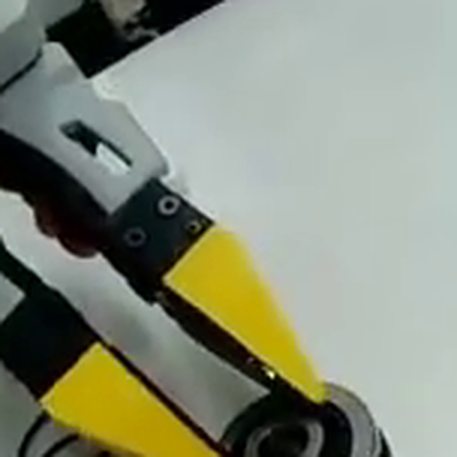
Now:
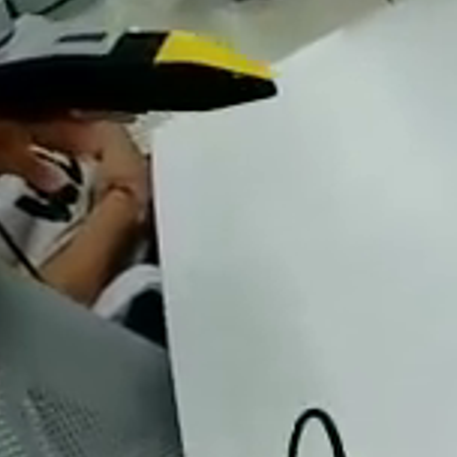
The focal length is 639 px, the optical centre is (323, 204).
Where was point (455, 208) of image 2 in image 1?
hidden
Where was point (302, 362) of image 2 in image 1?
out of view
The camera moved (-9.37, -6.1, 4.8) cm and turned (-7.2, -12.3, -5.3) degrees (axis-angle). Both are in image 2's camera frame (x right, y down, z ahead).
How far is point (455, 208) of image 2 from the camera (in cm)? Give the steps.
Same point in image 1: hidden, so can't triangulate
Depth by eye ≈ 30.1 cm
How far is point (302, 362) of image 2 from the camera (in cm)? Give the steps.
Same point in image 1: out of view, so can't triangulate
Depth by eye ≈ 26.4 cm
